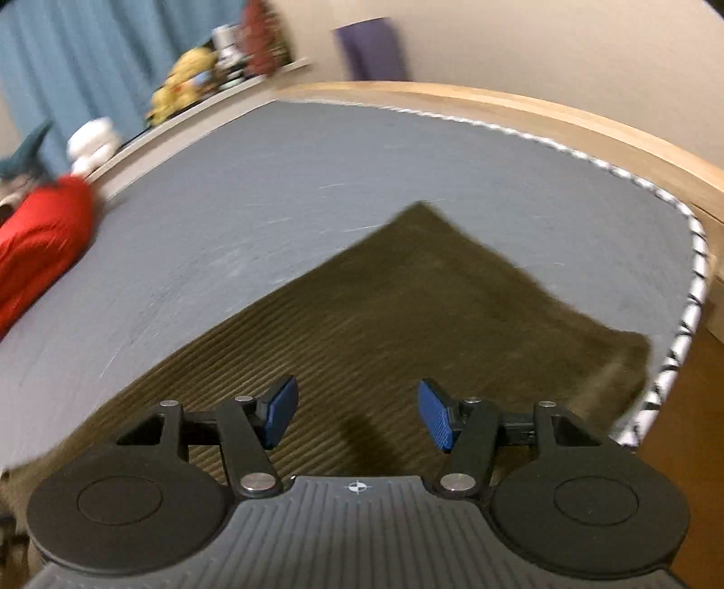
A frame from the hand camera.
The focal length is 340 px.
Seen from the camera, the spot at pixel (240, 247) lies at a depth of 42.9 cm.
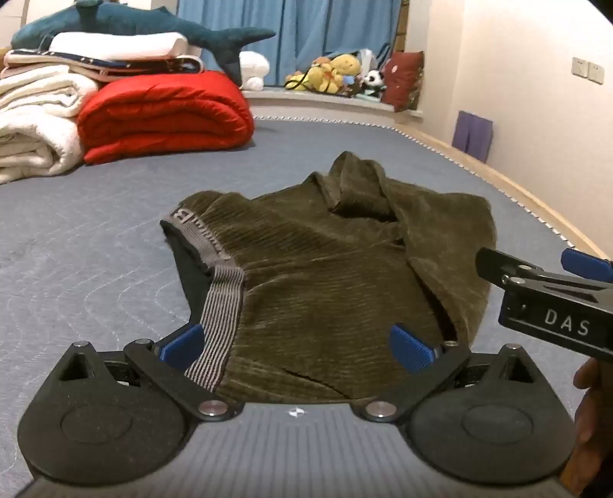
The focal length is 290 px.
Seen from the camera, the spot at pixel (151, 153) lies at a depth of 79.4 cm.
